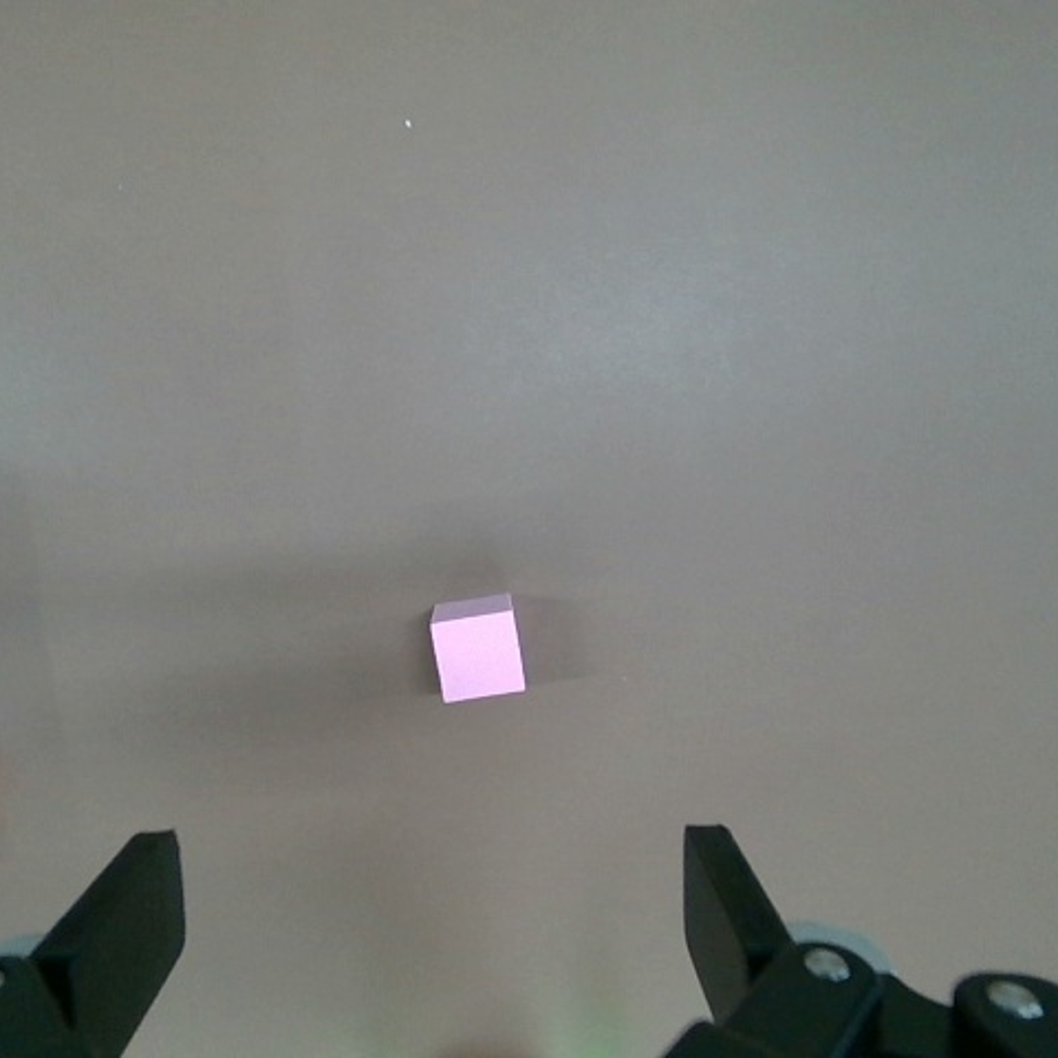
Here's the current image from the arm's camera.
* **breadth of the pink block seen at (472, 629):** 5.8 cm
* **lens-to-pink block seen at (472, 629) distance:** 60.9 cm
